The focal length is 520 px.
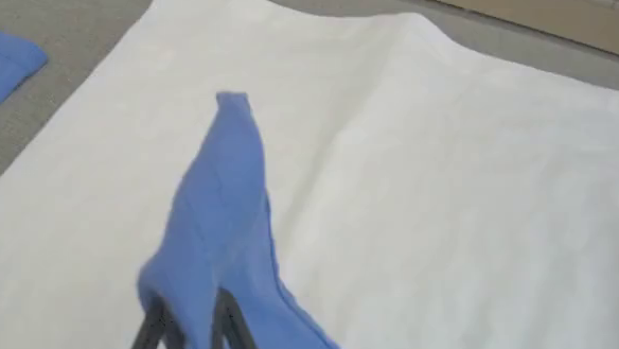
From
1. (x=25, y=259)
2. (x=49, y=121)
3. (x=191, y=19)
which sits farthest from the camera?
(x=191, y=19)

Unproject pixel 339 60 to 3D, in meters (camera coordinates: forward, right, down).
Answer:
(0.343, 0.016, -0.067)

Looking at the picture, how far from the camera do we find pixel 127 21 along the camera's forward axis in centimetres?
37.6

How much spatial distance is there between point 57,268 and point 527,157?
25.1cm

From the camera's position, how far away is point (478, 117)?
325 millimetres

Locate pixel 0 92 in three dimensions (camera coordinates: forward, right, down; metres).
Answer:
(0.326, -0.204, -0.058)

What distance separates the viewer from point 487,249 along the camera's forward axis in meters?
0.272

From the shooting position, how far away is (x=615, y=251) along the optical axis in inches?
10.89

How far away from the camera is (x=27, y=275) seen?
24.7cm

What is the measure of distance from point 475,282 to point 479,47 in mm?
172

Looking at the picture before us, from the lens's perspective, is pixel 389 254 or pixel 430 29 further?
pixel 430 29

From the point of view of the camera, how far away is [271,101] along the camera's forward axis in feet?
1.063

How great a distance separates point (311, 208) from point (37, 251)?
0.148 metres

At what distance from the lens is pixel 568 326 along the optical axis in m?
0.251

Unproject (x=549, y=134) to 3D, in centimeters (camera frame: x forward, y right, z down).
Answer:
(32.0, 12.3, -1.9)

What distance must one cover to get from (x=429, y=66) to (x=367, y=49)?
3.7cm

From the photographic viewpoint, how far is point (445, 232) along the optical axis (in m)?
0.276

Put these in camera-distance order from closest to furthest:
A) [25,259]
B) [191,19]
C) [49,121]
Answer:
[25,259] → [49,121] → [191,19]

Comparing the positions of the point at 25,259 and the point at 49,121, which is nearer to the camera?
the point at 25,259

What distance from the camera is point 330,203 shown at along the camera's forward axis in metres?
0.282

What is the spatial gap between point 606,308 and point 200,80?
241 millimetres

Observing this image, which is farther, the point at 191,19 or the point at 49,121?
the point at 191,19

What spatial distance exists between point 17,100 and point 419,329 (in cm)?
28.0
